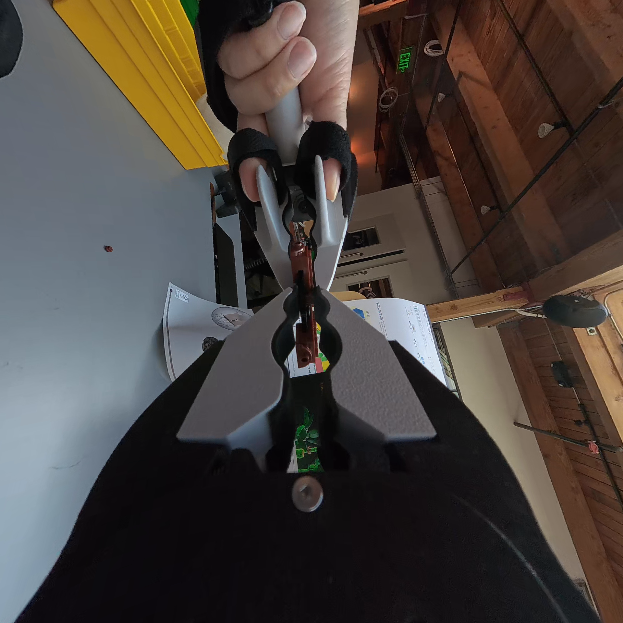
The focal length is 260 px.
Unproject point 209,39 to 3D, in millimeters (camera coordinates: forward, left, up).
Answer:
(123, 48, 128)

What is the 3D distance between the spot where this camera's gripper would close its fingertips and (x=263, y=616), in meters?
0.13

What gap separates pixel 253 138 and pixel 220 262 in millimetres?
546

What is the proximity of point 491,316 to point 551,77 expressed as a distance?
100.45 inches

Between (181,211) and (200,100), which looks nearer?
(181,211)

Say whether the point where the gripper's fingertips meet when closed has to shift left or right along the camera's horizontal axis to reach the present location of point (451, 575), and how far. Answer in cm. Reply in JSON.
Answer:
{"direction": "right", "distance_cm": 2.3}

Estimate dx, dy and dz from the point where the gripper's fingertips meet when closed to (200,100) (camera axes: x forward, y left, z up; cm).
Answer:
(41.0, 23.9, 44.2)

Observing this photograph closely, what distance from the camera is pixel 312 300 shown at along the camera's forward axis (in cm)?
14.5

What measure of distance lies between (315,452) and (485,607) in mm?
377

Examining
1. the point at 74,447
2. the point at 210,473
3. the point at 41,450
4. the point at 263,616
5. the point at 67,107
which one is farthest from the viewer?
the point at 67,107

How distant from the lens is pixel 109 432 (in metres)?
0.29

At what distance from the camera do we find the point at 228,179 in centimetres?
75.0

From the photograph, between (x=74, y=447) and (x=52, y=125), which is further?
(x=52, y=125)

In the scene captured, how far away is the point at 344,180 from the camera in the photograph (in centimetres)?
16.4

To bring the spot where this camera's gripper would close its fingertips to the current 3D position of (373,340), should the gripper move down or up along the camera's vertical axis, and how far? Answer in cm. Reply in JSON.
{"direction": "down", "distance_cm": 2.4}

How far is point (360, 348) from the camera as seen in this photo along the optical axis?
0.299 feet

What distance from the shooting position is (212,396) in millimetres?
74

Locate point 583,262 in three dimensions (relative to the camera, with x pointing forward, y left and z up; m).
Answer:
(2.030, -2.115, 0.382)

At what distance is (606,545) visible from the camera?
3.03 metres

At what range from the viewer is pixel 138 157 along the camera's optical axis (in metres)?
0.43

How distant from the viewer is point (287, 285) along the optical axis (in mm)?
162

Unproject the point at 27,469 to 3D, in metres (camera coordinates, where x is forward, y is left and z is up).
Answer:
(0.215, 0.234, -0.130)

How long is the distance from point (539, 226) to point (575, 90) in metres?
1.19

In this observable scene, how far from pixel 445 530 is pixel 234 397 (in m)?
0.06

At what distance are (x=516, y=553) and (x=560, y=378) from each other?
13.822 feet

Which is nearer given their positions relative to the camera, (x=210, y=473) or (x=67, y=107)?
(x=210, y=473)

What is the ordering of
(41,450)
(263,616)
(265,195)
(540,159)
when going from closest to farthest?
(263,616), (265,195), (41,450), (540,159)
